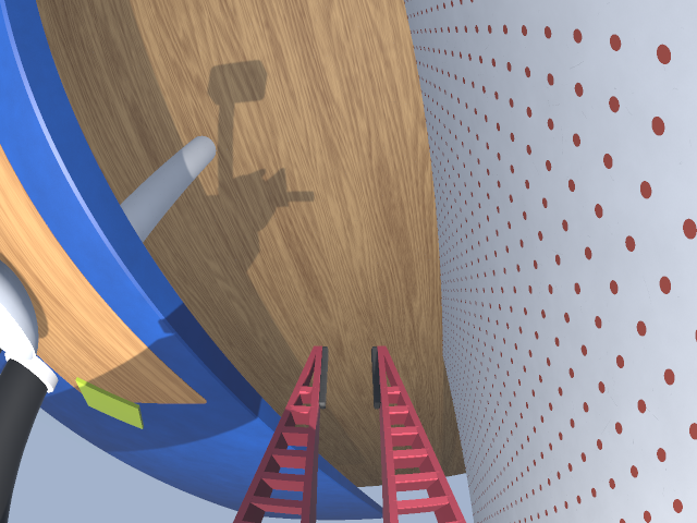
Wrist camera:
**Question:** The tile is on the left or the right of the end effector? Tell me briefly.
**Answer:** Should be left.

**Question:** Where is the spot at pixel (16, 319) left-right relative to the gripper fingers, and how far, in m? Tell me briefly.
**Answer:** 0.256 meters to the left, more or less.

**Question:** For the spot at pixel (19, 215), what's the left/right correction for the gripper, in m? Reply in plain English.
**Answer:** 0.233 meters to the left to line up with the spot at pixel (19, 215).

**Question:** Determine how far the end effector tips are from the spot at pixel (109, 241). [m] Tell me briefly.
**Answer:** Estimated at 0.160 meters.

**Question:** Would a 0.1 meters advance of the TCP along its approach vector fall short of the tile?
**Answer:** no

